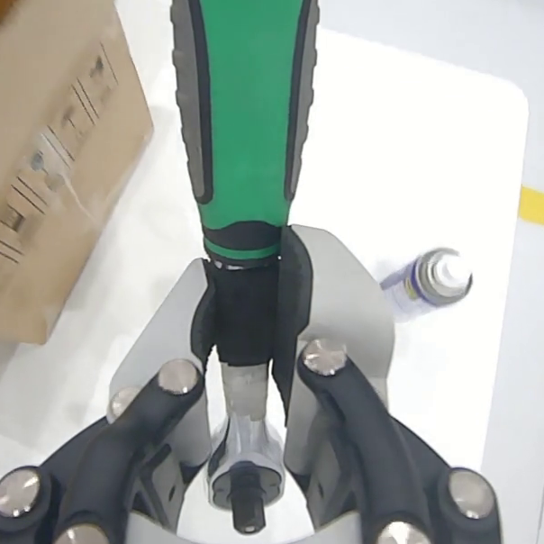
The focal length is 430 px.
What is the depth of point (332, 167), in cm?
43.8
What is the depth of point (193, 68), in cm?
8.8
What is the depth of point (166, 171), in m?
0.428
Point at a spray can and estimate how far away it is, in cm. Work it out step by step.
Location: (435, 279)
Opposite edges: (416, 258), (439, 306)
Size in pixels = √((439 − 416)² + (306 − 258)²) = 53 px
Physical size ≈ 3.9 cm
Distance = focal length × physical size ÷ size in pixels = 430 × 3.9 ÷ 53 = 31.6 cm
